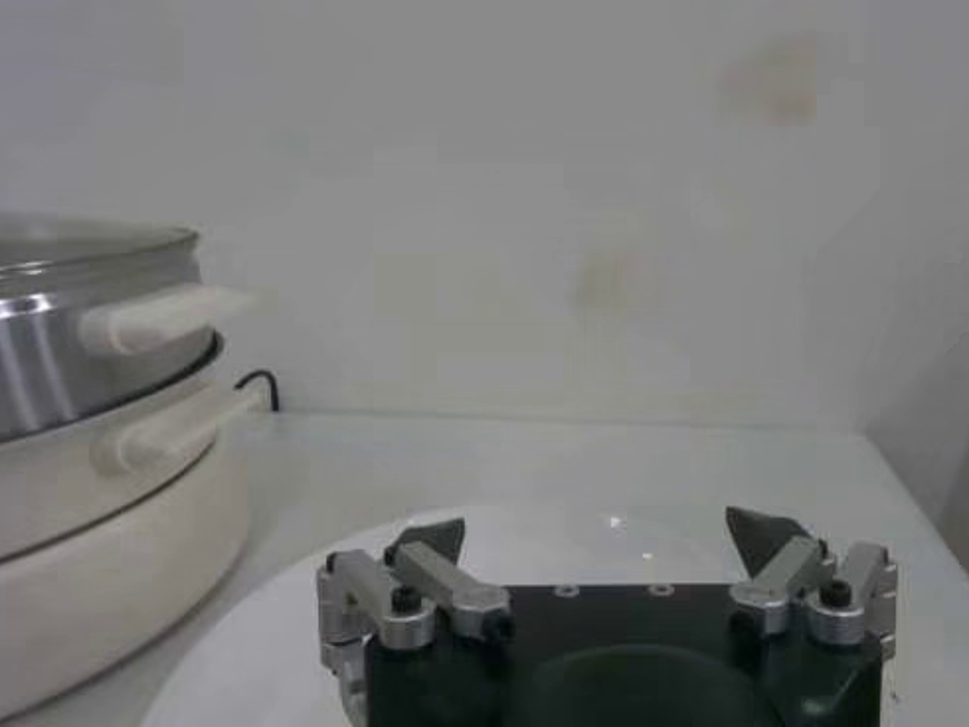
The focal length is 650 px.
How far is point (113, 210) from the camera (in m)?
0.660
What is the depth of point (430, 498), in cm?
53.0
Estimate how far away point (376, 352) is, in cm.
66.5
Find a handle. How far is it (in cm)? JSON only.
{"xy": [131, 326], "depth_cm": 31.0}
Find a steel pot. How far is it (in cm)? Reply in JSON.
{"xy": [74, 309], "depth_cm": 30.6}
